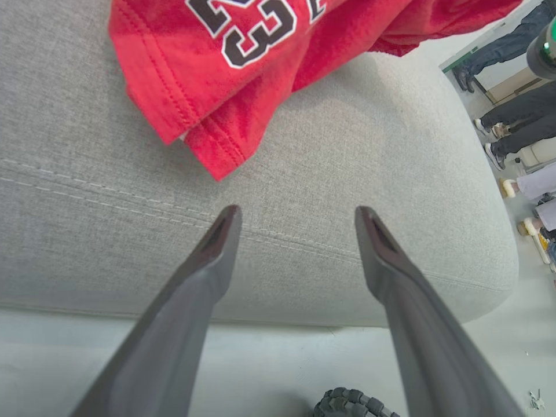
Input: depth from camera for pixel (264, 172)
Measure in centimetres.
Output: 17.3 cm
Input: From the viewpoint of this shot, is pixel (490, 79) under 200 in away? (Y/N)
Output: Y
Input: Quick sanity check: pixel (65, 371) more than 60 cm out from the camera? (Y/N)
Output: N
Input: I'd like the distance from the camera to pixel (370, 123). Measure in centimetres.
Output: 23.8 cm
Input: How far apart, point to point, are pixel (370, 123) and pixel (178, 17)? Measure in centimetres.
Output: 18.0 cm
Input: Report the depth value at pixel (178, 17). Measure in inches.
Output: 4.0 in
